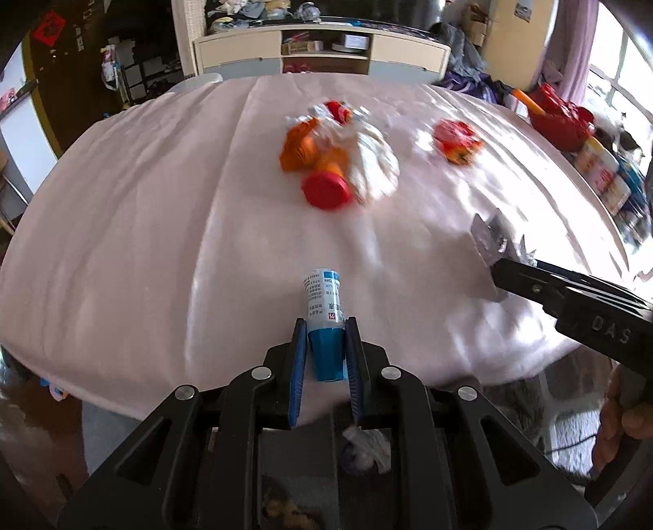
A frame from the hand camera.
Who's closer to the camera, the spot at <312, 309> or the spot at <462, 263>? The spot at <312, 309>
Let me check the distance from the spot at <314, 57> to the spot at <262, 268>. 158.1 centimetres
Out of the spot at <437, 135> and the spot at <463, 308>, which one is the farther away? The spot at <437, 135>
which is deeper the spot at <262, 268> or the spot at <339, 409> The spot at <262, 268>
